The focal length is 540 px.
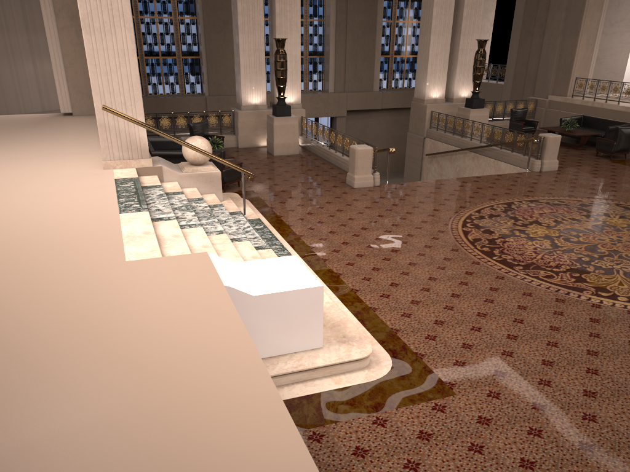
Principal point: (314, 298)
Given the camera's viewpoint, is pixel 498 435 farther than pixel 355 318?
No

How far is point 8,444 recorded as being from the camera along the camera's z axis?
9.30ft

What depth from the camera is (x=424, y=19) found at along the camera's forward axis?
639 inches

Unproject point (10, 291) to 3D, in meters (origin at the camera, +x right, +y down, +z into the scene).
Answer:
(-2.52, -0.05, 4.49)

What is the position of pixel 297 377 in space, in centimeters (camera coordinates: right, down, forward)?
(-16, 73, 500)

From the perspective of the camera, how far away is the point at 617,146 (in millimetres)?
13905

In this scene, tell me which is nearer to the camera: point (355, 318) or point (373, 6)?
point (355, 318)

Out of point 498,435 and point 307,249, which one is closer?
point 498,435

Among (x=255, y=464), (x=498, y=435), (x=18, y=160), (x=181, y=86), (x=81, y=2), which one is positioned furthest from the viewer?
(x=181, y=86)

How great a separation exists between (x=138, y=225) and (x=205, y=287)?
6.28ft

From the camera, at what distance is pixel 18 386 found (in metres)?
3.29

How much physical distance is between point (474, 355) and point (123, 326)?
133 inches

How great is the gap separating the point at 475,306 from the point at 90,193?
5185 mm

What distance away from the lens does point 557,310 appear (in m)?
6.39

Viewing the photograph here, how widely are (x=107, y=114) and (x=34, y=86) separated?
46.1ft

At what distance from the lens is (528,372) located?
5200 mm

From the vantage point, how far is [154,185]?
817cm

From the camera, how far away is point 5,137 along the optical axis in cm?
1093

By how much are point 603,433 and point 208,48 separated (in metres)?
19.9

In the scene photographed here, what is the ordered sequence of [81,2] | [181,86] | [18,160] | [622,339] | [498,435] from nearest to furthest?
[498,435]
[622,339]
[81,2]
[18,160]
[181,86]

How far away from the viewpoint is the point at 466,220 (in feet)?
31.0

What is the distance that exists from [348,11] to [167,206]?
17.7 m

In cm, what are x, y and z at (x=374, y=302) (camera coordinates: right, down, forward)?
(72, 5, 654)
